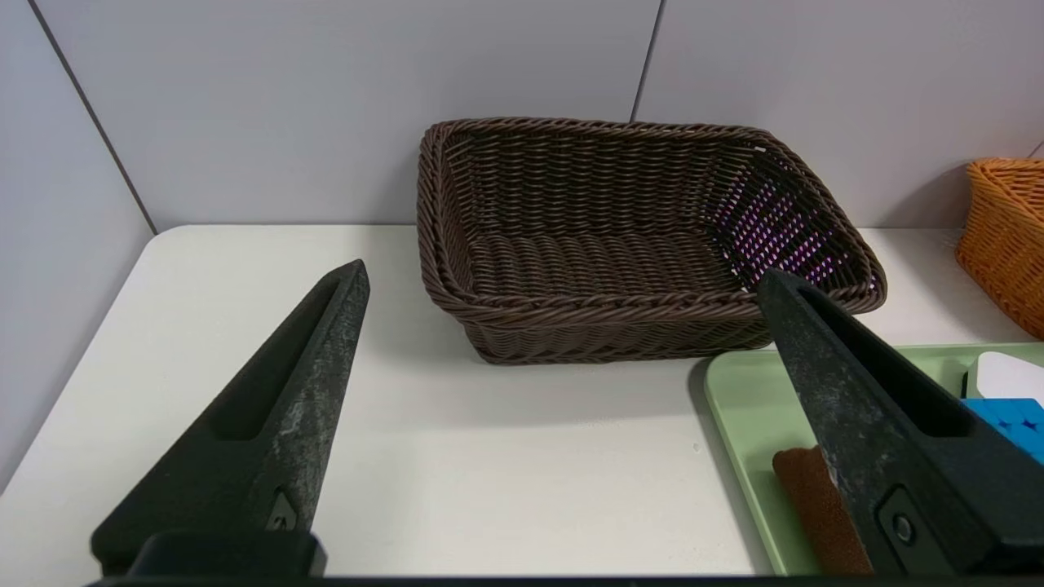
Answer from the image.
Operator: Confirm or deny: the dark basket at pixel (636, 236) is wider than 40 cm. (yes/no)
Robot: No
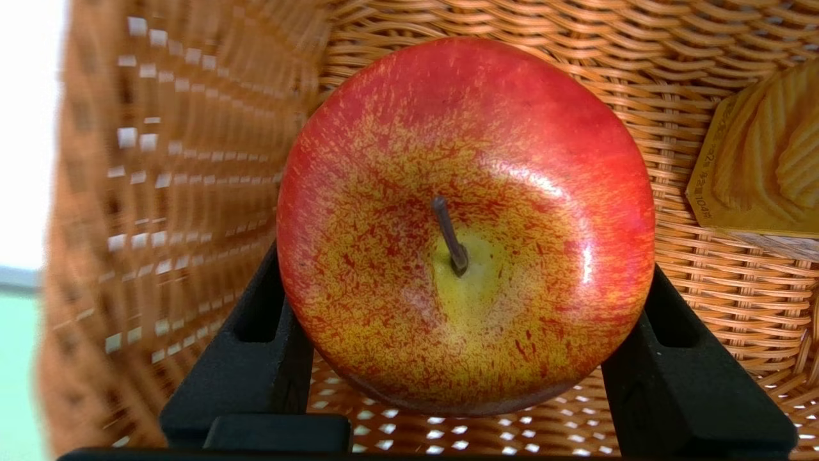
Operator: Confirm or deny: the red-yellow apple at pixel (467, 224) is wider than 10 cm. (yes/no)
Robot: No
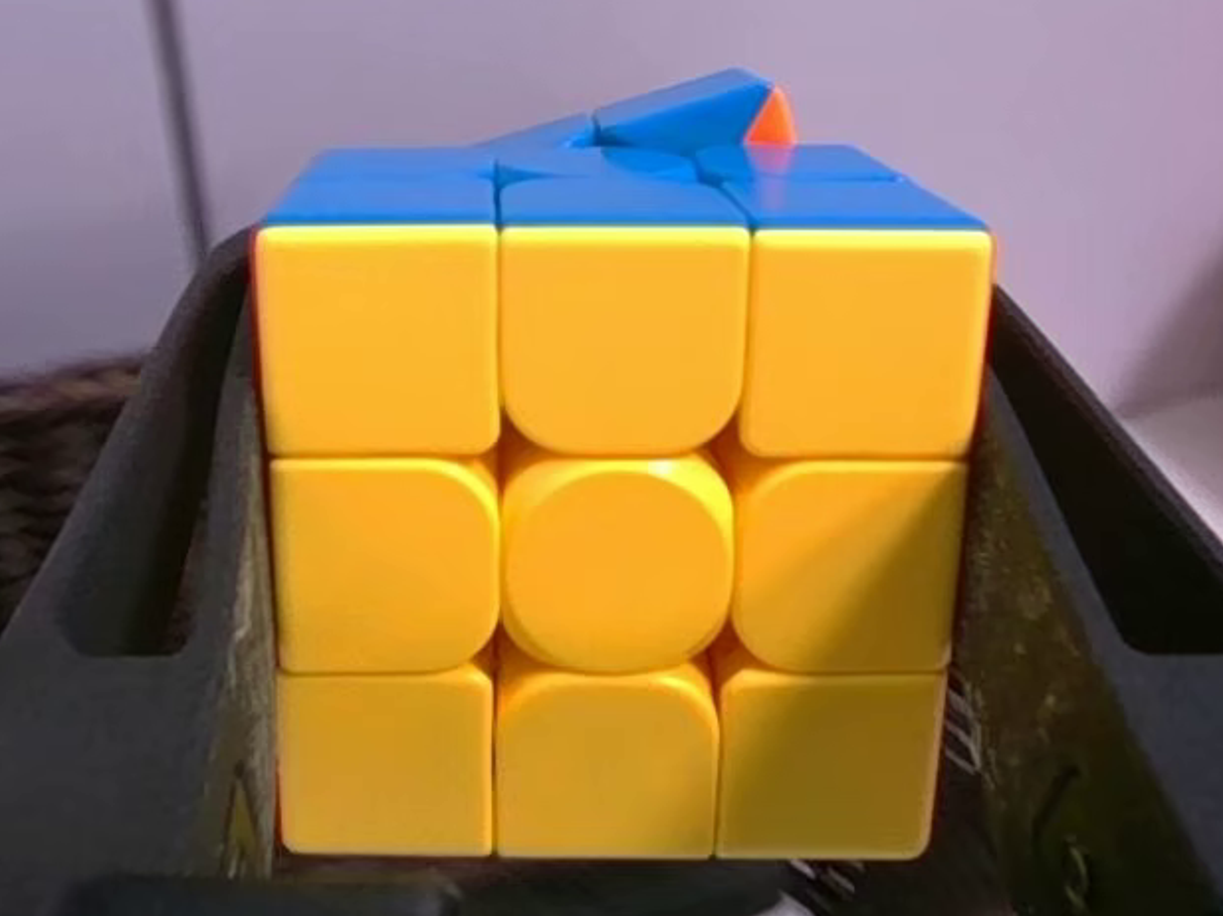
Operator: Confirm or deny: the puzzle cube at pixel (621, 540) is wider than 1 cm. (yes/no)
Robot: Yes
